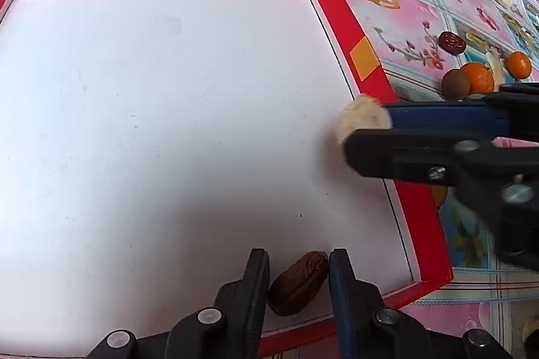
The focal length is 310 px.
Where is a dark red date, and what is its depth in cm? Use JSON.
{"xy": [298, 284], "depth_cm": 11.7}
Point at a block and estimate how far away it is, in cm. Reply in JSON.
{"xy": [361, 115], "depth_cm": 12.4}
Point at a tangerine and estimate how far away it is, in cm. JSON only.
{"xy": [519, 64], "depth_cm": 25.9}
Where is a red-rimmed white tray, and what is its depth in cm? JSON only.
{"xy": [343, 18], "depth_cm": 18.6}
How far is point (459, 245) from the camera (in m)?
0.167
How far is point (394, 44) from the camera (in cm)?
22.8
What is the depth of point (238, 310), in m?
0.081
